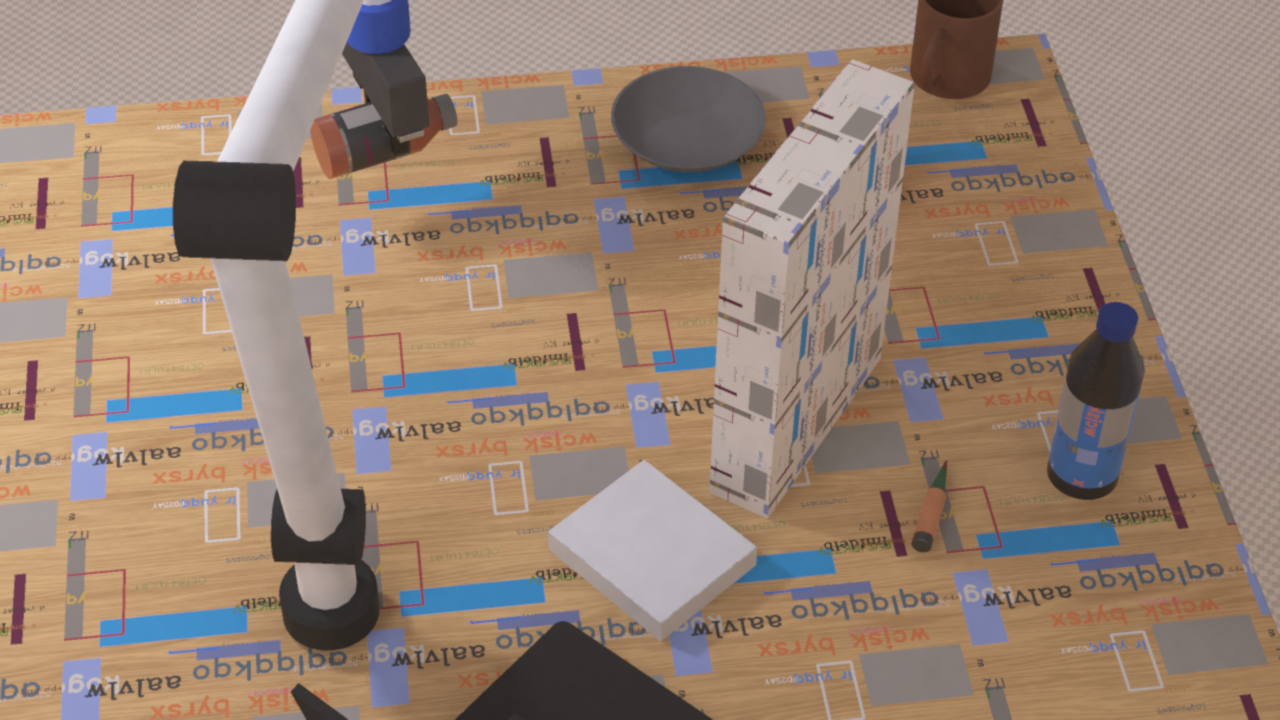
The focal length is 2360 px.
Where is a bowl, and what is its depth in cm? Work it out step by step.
Position in the image: (688, 118)
Edges: (611, 119), (765, 119)
Size in the image = 765 - 611 = 154 px
Physical size ≈ 14.2 cm
Depth = focal length * physical size / size in the image = 2360 * 14.2 / 154 = 217.6 cm
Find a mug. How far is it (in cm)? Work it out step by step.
Position in the image: (955, 46)
Edges: (913, 42), (994, 51)
Size in the image = sqrt((994 - 913)^2 + (51 - 42)^2) = 81 px
Physical size ≈ 7.6 cm
Depth = focal length * physical size / size in the image = 2360 * 7.6 / 81 = 221.4 cm
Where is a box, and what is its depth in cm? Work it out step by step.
Position in the image: (652, 549)
Edges: (592, 498), (713, 598)
Size in the image = sqrt((713 - 592)^2 + (598 - 498)^2) = 157 px
Physical size ≈ 12.9 cm
Depth = focal length * physical size / size in the image = 2360 * 12.9 / 157 = 193.9 cm
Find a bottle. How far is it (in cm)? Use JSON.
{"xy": [369, 137], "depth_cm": 200.0}
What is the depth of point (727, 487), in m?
1.887
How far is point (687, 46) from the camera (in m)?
3.385
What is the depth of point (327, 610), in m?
1.778
